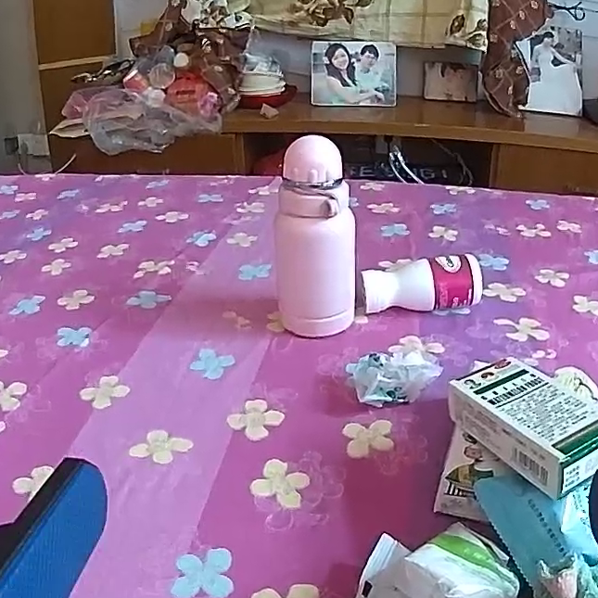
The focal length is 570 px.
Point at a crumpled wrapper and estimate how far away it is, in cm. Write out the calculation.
Pixel: (389, 376)
Endpoints: (355, 392), (436, 358)
Span in pixels = √((436 − 355)² + (392 − 358)²) = 88 px
True span ≈ 6.7 cm
Distance = focal length × true span ÷ span in pixels = 570 × 6.7 ÷ 88 = 43.4 cm
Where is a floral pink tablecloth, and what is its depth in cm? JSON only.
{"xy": [21, 333], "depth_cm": 49.5}
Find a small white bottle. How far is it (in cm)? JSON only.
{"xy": [425, 288], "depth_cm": 51.1}
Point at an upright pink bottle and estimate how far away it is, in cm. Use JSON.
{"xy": [313, 251], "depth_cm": 45.6}
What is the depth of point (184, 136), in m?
1.48
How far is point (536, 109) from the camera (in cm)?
164.1
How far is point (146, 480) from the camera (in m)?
0.35
